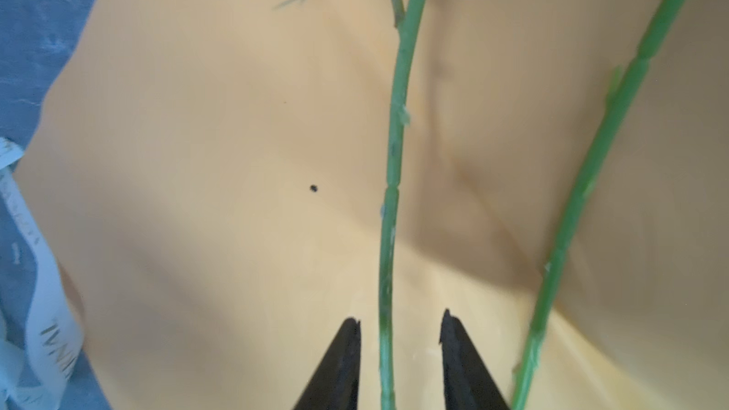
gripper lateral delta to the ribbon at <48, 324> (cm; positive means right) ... -22.9
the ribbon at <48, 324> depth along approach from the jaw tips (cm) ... 7.7
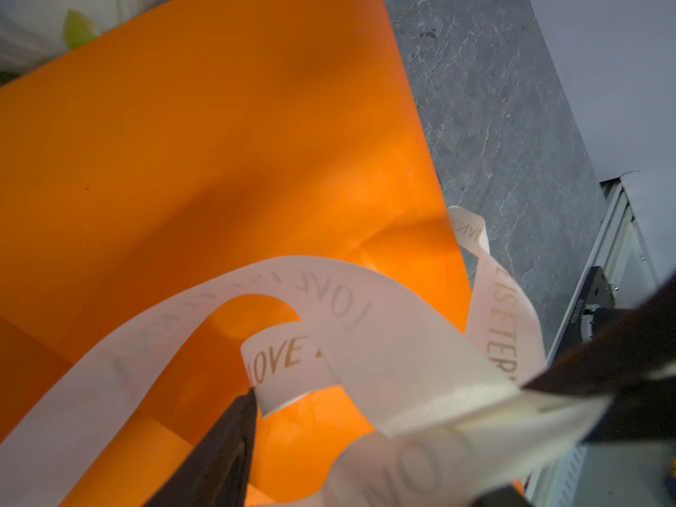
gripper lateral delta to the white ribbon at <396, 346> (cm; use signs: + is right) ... +1.6
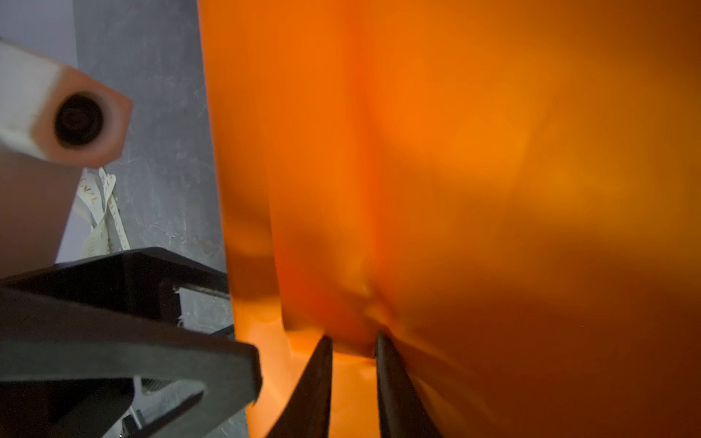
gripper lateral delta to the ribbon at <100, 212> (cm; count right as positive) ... -36.0
